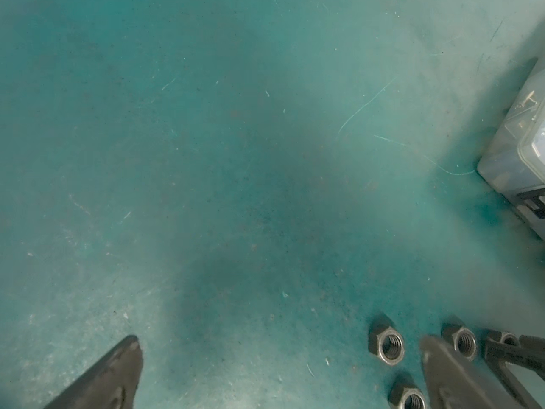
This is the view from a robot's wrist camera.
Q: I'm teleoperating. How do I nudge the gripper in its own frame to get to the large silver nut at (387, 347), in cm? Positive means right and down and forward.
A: 7.6, 8.9, 6.9
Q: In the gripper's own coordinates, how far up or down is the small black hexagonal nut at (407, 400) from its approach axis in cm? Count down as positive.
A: 11.5
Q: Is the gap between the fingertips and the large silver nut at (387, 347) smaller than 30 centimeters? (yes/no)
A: yes
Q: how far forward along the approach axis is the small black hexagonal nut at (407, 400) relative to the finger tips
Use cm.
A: 5.1
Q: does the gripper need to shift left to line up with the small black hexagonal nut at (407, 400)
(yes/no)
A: no
